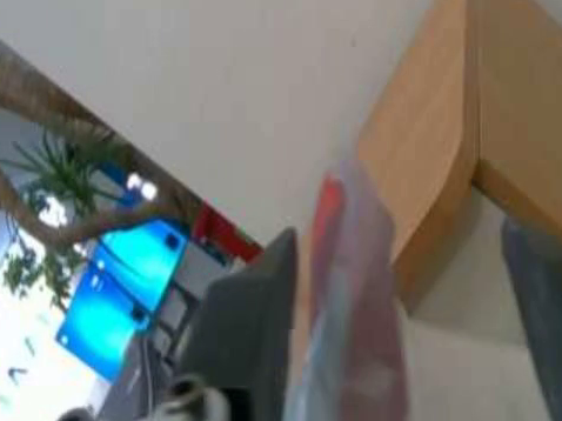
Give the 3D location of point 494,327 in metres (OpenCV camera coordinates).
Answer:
(0.138, 0.057, 0.356)

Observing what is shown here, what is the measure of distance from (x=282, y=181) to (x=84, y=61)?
28.4 cm

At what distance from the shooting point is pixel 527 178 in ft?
1.02

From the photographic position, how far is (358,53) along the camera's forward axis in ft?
2.24

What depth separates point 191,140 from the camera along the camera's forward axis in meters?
0.80

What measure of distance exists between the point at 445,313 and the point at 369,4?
1.228 ft

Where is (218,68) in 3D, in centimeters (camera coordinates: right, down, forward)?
(-7.6, -13.5, 74.3)

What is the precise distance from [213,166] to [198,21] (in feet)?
0.50

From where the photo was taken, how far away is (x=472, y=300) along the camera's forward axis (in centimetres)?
34.9

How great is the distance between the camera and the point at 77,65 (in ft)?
2.61

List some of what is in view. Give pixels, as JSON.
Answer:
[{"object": "pink-red rim band", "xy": [353, 349]}]

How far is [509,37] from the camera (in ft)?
1.47

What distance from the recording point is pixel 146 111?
31.41 inches

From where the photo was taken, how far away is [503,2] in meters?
0.49
